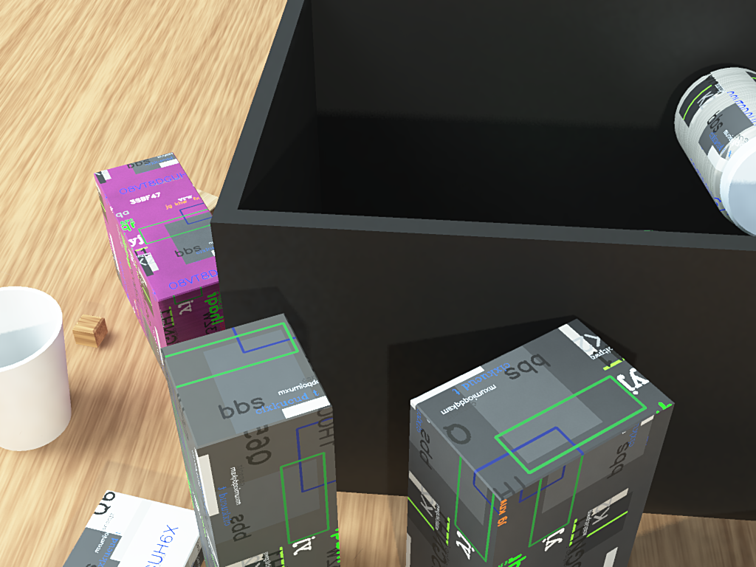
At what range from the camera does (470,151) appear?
809 millimetres

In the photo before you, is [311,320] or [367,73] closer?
[311,320]

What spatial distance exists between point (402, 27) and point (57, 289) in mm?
345

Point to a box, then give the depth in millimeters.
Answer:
(162, 249), 676 millimeters

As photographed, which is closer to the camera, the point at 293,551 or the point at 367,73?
the point at 293,551

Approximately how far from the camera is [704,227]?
33.03 inches

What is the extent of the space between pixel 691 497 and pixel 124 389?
397 mm

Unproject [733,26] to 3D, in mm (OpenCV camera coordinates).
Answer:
(258, -186, 719)

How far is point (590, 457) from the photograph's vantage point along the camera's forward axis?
0.462m

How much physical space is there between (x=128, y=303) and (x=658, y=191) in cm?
44.1

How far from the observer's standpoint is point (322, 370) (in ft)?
1.888

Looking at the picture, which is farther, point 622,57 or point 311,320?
point 622,57

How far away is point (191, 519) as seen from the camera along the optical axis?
60.4 cm

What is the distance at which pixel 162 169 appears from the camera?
0.747 meters

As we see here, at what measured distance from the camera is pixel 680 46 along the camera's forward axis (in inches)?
28.85

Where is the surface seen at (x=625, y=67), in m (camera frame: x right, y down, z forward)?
(0.187, -0.163, 0.748)

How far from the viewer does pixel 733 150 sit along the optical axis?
0.619 metres

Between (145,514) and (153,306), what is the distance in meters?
0.138
